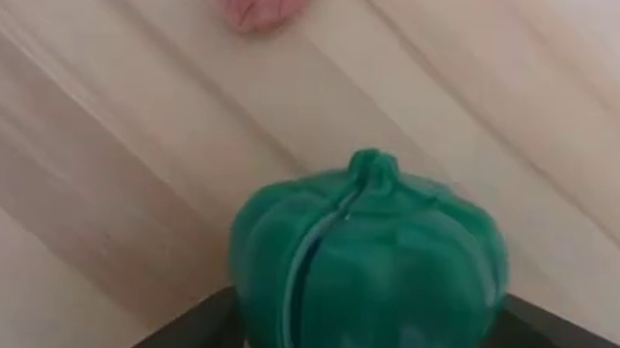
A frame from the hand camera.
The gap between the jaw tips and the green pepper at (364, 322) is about 1.1 inches.
